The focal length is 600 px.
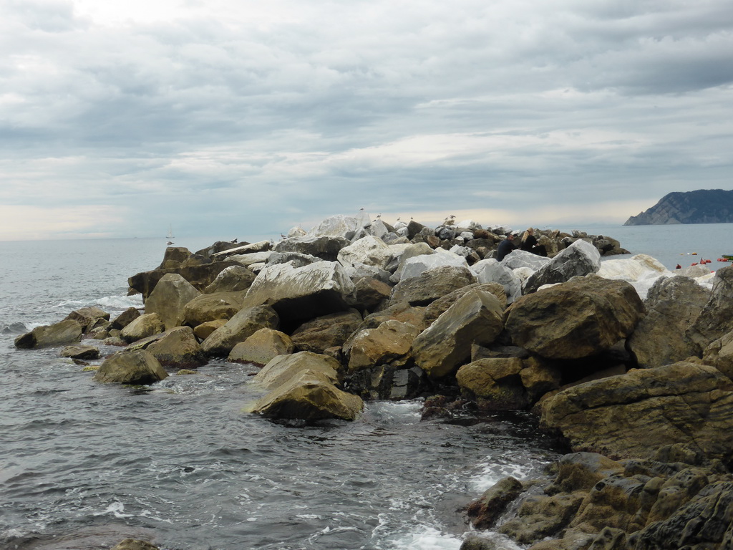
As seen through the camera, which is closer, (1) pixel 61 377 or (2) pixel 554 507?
(2) pixel 554 507

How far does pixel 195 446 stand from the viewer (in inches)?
444

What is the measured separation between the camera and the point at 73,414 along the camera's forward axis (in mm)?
13516

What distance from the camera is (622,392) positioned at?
31.2ft

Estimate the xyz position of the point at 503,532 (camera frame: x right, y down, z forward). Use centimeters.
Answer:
(165, 310, 728)

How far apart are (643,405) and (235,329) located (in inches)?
480

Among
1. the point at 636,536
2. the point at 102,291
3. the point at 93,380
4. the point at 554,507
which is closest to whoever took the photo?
the point at 636,536

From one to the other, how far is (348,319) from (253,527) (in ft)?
33.9

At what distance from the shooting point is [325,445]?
36.1 ft

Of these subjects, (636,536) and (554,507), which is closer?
(636,536)

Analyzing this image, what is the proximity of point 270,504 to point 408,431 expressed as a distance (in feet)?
12.1

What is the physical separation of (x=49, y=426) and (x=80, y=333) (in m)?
11.3

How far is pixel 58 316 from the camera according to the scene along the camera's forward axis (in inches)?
1231

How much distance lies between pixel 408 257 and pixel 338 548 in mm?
17886

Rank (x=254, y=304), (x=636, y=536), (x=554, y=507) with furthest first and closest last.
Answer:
(x=254, y=304) → (x=554, y=507) → (x=636, y=536)

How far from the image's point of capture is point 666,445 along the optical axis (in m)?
8.70

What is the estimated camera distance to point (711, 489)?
17.7ft

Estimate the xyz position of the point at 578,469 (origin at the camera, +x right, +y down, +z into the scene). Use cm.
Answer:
(272, 250, 777)

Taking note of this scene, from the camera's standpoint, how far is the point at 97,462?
1059cm

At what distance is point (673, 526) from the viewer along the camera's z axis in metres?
5.08

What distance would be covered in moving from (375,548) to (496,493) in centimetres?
180

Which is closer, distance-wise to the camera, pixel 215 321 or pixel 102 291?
pixel 215 321

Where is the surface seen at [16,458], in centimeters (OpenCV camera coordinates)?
(-629, 330, 1086)
